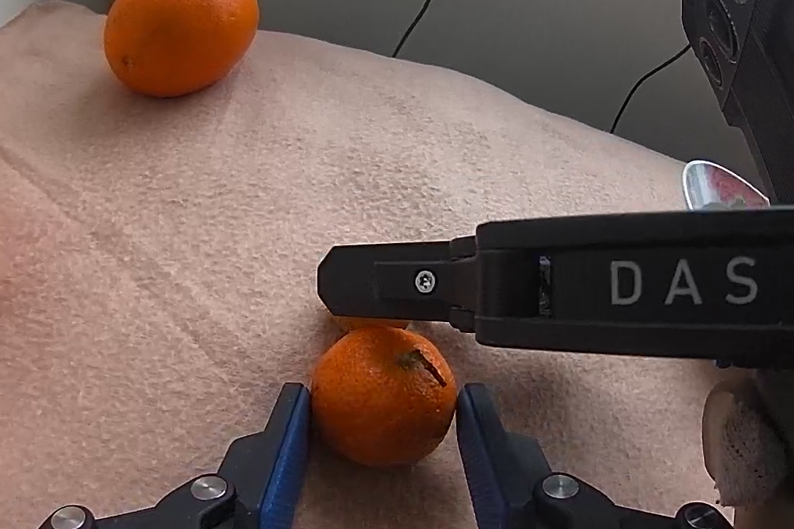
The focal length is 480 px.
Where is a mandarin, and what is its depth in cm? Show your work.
Location: (383, 406)
Edges: (310, 389), (456, 398)
Span in the image = √((456 − 310)² + (398 − 389)²) = 146 px
Actual span ≈ 3.5 cm
Distance = focal length × actual span ÷ span in the image = 480 × 3.5 ÷ 146 = 11.5 cm
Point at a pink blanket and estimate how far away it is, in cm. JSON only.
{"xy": [513, 190], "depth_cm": 21.5}
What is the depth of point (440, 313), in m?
0.111
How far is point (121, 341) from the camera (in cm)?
11.7
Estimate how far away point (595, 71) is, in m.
0.403
